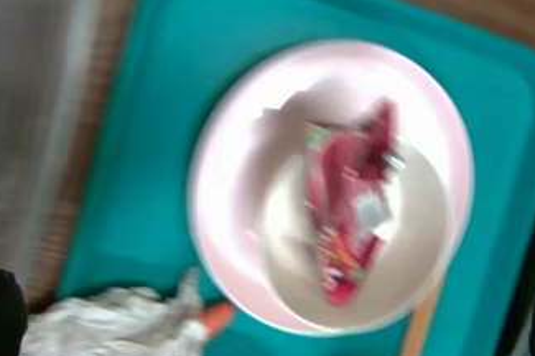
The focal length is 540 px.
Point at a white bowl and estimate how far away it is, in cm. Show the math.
Position in the image: (328, 78)
Endpoints: (330, 42), (330, 333)
Size in the image = 333 - 42 = 291 px
Physical size ≈ 17.1 cm
Depth = focal length * physical size / size in the image = 540 * 17.1 / 291 = 31.7 cm
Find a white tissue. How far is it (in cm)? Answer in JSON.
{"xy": [125, 332], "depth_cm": 30.0}
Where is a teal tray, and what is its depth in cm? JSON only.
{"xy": [232, 4], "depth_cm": 32.3}
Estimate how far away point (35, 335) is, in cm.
29.4
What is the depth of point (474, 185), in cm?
38.4
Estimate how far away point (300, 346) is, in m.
0.36
